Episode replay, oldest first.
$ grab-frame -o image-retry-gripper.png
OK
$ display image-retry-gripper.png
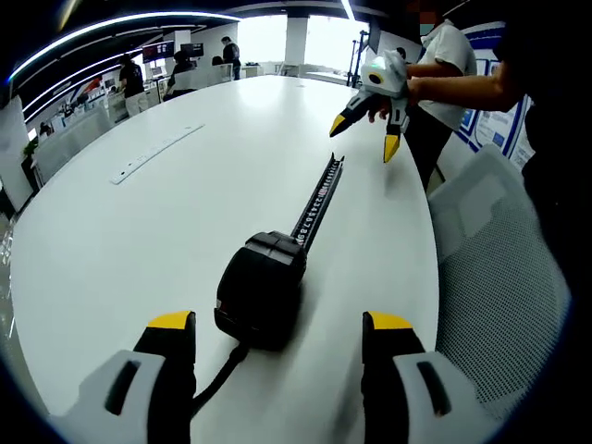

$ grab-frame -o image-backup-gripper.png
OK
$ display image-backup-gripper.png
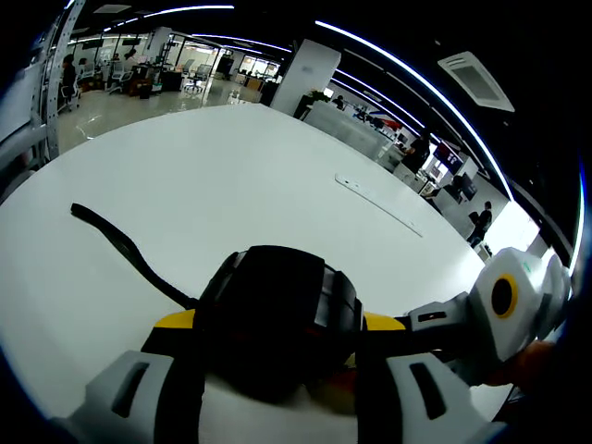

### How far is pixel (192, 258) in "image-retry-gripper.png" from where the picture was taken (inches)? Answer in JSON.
{"estimate_in": 7.8}

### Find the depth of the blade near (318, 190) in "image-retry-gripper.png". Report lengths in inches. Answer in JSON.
{"estimate_in": 11.0}

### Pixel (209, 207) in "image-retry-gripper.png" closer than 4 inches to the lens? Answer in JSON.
{"estimate": false}

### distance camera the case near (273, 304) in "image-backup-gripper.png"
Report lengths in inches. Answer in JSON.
{"estimate_in": 2.6}

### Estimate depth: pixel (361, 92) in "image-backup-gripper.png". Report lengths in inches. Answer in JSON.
{"estimate_in": 183.4}

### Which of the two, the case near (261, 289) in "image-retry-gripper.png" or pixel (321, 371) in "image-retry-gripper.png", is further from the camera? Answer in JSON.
{"estimate": "pixel (321, 371) in \"image-retry-gripper.png\""}

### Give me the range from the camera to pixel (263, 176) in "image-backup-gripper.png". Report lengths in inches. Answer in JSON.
{"estimate_in": 11.9}

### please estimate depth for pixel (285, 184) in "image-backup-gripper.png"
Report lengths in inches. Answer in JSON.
{"estimate_in": 12.2}

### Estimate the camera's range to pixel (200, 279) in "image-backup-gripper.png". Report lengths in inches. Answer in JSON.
{"estimate_in": 5.6}

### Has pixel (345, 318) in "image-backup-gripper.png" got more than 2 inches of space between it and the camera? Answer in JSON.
{"estimate": true}

